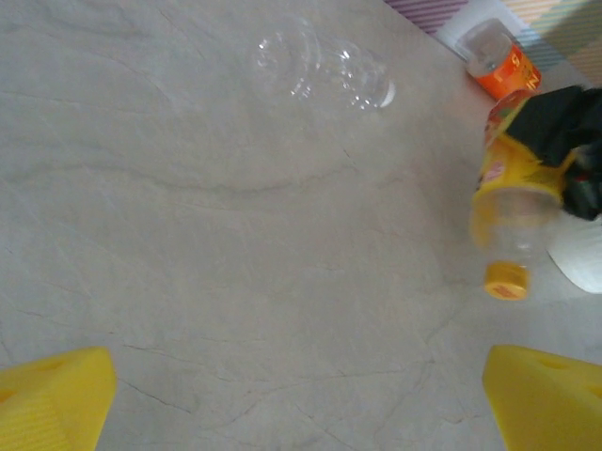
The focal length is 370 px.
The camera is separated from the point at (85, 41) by 25 centimeters.
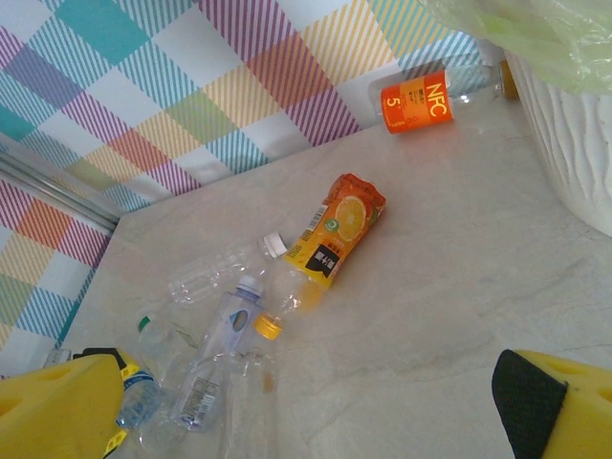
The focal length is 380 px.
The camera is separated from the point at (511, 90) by 41 centimeters.
